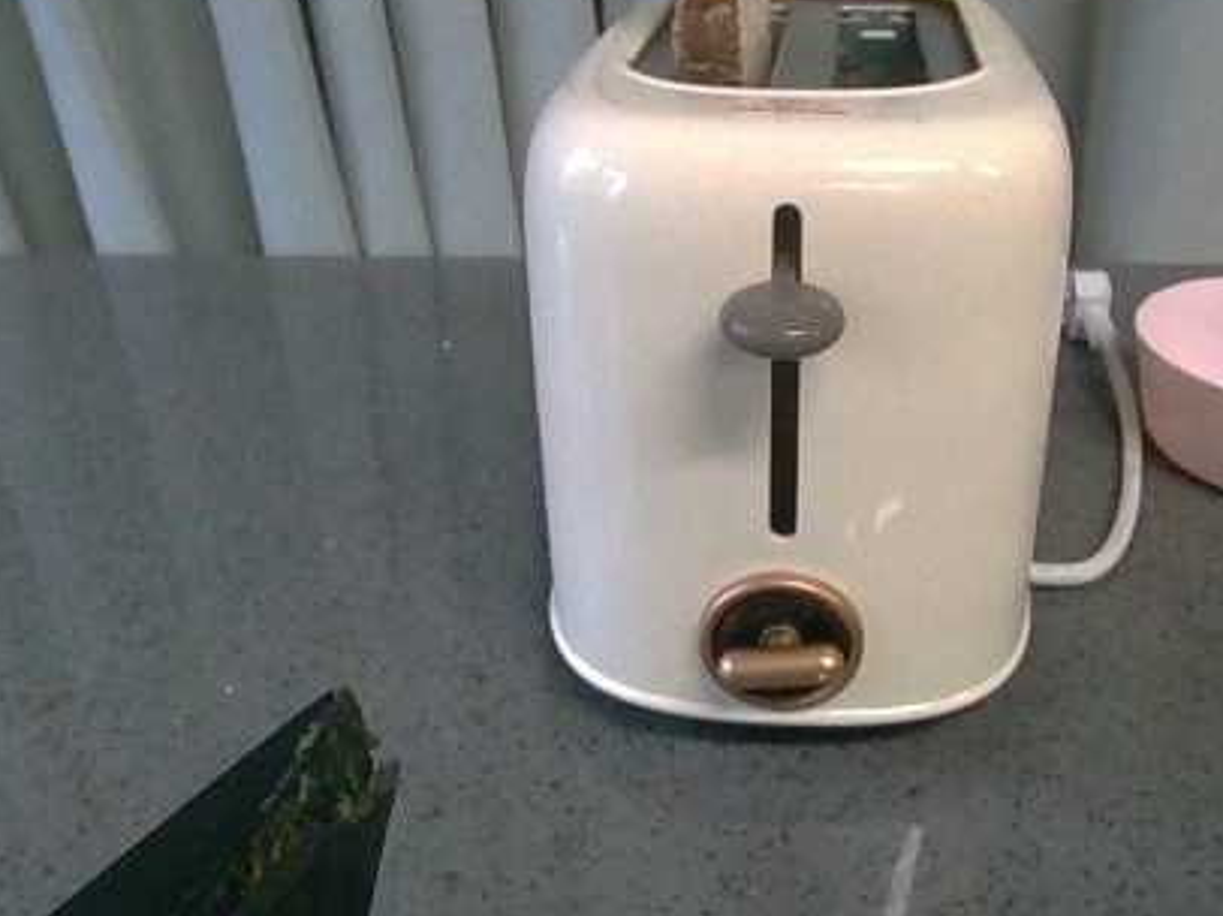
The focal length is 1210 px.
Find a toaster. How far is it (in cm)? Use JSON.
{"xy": [796, 278], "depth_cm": 24.3}
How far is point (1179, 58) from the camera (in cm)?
57.2
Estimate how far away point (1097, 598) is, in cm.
36.6
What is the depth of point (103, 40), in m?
0.581
